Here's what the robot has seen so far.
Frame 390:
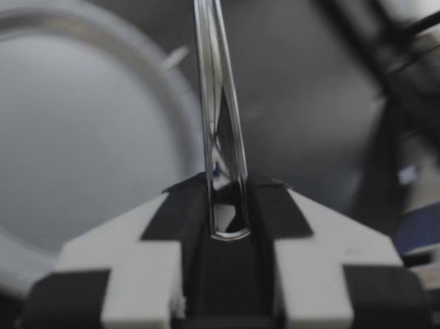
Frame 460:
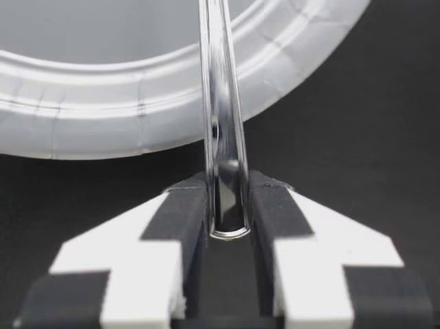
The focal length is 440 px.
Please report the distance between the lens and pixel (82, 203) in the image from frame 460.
roughly 18.7 cm

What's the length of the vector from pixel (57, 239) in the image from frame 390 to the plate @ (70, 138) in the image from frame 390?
roughly 8.0 cm

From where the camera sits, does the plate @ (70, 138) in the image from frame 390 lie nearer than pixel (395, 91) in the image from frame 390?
yes

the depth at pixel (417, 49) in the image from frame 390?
roughly 89.3 cm

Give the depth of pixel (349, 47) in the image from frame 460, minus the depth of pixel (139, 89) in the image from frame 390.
-20.1 cm

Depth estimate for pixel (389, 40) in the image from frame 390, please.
roughly 84.6 cm

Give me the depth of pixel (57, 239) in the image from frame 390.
roughly 31.8 cm

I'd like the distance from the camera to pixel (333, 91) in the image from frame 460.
roughly 20.3 cm

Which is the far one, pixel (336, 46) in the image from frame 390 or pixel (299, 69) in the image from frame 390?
pixel (336, 46) in the image from frame 390

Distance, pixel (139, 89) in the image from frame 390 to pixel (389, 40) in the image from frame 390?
roughly 61.3 cm

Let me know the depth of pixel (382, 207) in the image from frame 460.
roughly 22.3 cm

